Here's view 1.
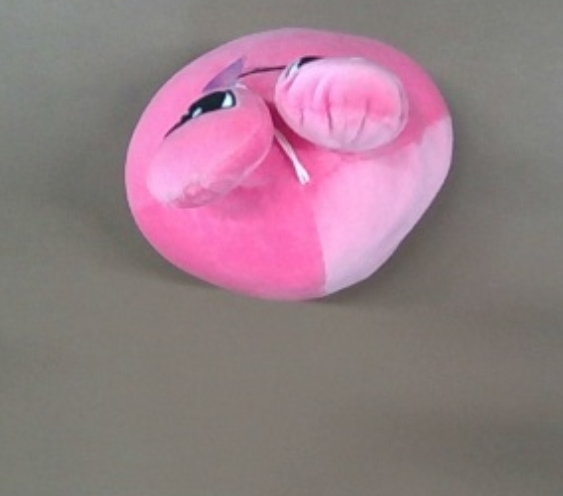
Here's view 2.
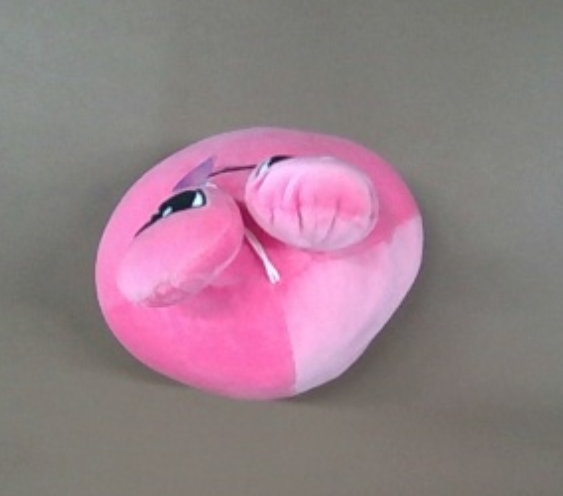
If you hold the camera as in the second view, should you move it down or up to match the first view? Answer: down
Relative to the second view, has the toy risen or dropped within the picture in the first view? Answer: risen
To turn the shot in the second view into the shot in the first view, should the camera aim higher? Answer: no
